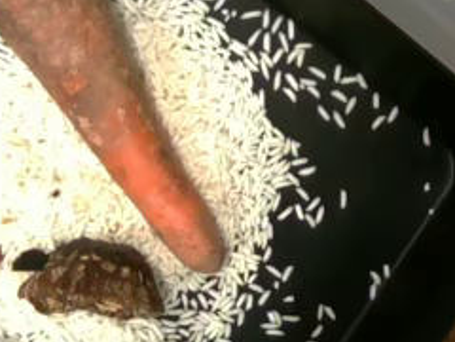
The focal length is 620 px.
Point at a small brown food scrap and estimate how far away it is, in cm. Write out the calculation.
Pixel: (97, 276)
Edges: (35, 274), (155, 281)
Size in pixels = sqrt((155 - 35)^2 + (281 - 274)^2) = 120 px
True size ≈ 3.7 cm
Distance = focal length * true size / size in pixels = 620 * 3.7 / 120 = 19.1 cm
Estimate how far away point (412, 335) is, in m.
0.221
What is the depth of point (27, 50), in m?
0.173
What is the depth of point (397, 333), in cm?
22.8
